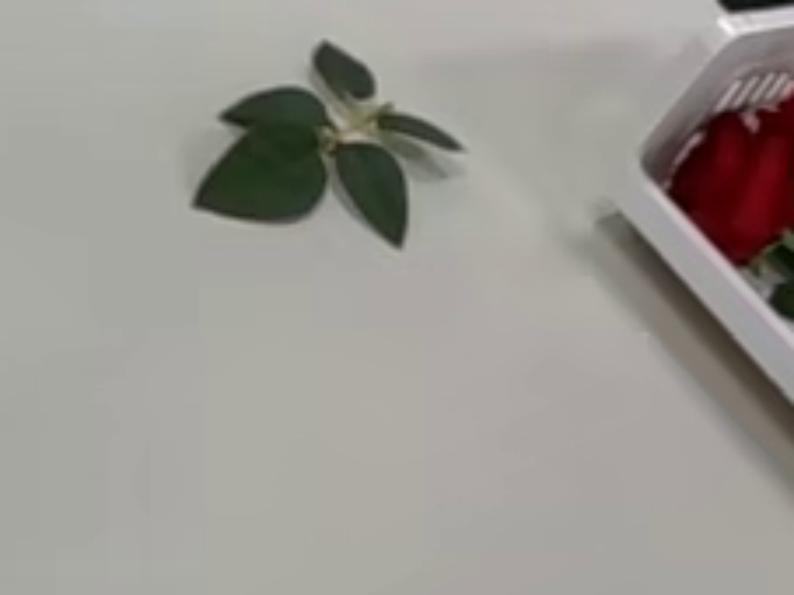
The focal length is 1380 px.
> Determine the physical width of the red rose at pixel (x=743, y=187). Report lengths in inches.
around 2.9 inches
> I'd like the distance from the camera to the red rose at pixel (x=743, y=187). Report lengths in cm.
around 72.0 centimetres
